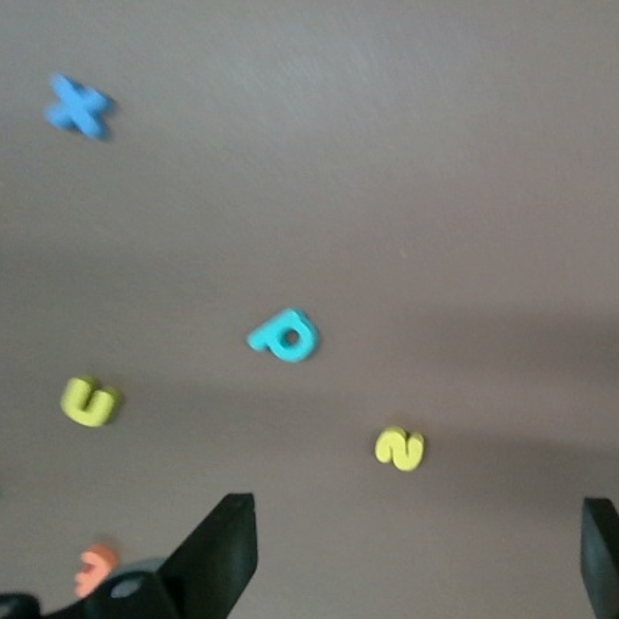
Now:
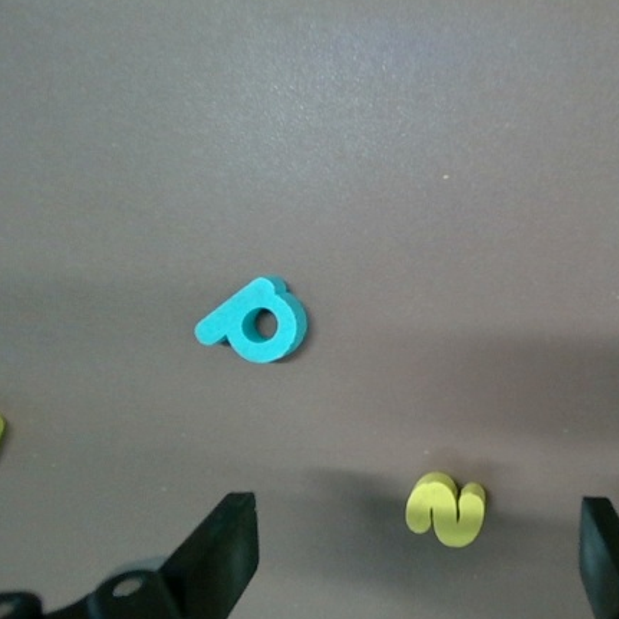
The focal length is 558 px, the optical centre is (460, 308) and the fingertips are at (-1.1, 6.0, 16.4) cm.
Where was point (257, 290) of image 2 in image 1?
[286, 317]
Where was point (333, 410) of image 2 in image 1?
[333, 389]
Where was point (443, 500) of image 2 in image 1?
[398, 443]
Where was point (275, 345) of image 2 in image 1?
[298, 350]
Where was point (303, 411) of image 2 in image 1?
[315, 389]
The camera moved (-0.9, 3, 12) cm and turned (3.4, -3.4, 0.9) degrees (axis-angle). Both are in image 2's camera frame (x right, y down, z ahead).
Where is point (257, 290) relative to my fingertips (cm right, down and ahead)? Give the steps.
Match in image 1: (286, 317)
Lens distortion: small
Without the rotation = (286, 317) rotated by (-3.4, 3.4, -0.9) degrees = (322, 352)
Shift in x = 322 - 257 = 65 px
Pixels from centre = 322 - 460 = -138 px
Depth = (focal length * move right - pixels from centre * move ahead) / shift = (558 * (-0.9) - (-138) * 12) / 65 = (-502.2 - (-1656)) / 65 = 1153.8 / 65 = 17.8 cm
Right of the camera = (x - centre x) * depth / focal length = (257 - 460) * 17.8 / 558 = -6.5 cm
Down from the camera = (y - centre y) * depth / focal length = (290 - 308) * 17.8 / 558 = -0.6 cm
From the fingertips = (right, down, depth) - fingertips = (-6.5, -0.6, 17.8) - (-1.1, 6.0, 16.4) = (-5.4, -6.6, 1.4) cm
Between the fingers? no
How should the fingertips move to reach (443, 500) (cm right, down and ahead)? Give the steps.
Match in image 1: (398, 443)
Lens distortion: small
Without the rotation = (398, 443) rotated by (-3.4, 3.4, -0.9) degrees = (433, 479)
Shift in y = 479 - 500 = -21 px
Pixels from centre = 479 - 308 = 171 px
Depth = (focal length * move down - pixels from centre * move ahead) / shift = (558 * 3 - 171 * 12) / (-21) = (1674 - 2052) / (-21) = -378 / (-21) = 18.0 cm
Right of the camera = (x - centre x) * depth / focal length = (443 - 460) * 18.0 / 558 = -0.5 cm
Down from the camera = (y - centre y) * depth / focal length = (500 - 308) * 18.0 / 558 = 6.2 cm
From the fingertips = (right, down, depth) - fingertips = (-0.5, 6.2, 18.0) - (-1.1, 6.0, 16.4) = (0.6, 0.2, 1.6) cm
Between the fingers? no
